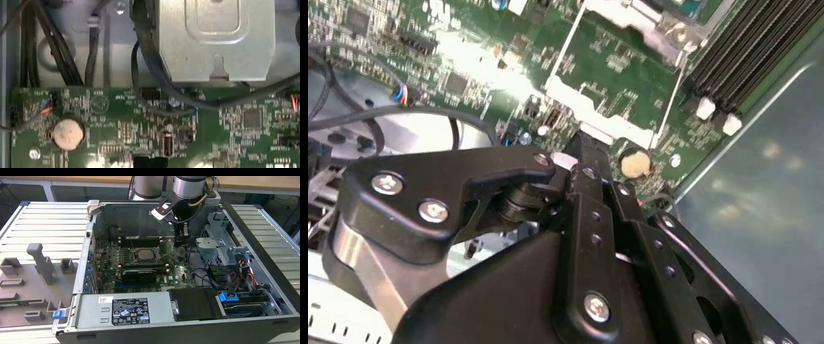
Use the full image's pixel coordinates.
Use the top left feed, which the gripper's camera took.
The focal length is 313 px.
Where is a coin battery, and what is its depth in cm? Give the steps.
Location: (68, 132)
Edges: (57, 145), (79, 123)
Size in the image = sqrt((79 - 57)^2 + (145 - 123)^2) = 31 px
True size ≈ 2.1 cm
Depth = focal length * true size / size in the image = 313 * 2.1 / 31 = 21.2 cm
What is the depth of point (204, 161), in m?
0.207
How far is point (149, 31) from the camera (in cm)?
14.2
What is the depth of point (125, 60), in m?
0.225
